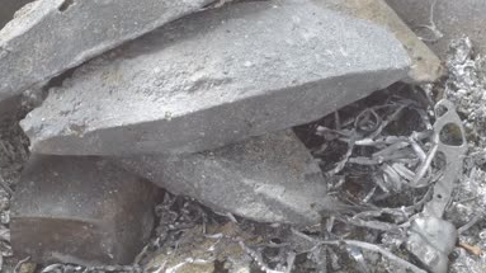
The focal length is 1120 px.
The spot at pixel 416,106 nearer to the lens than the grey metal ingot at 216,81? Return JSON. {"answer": false}
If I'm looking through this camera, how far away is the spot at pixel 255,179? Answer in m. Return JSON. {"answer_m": 1.014}
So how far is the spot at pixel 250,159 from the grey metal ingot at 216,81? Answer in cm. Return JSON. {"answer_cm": 9.7}
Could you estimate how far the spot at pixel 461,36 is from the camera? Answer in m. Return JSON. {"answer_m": 1.139}
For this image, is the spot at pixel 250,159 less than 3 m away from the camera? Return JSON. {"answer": true}
